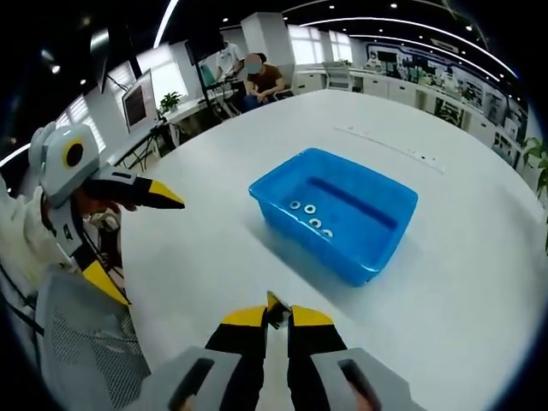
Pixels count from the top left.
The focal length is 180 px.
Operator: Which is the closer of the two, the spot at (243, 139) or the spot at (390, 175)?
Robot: spot at (390, 175)
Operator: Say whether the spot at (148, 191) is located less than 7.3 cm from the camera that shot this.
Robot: No.
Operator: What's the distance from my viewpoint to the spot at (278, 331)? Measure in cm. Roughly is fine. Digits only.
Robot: 15
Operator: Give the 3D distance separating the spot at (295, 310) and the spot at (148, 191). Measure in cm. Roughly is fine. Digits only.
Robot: 18
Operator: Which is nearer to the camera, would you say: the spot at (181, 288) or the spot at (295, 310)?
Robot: spot at (295, 310)
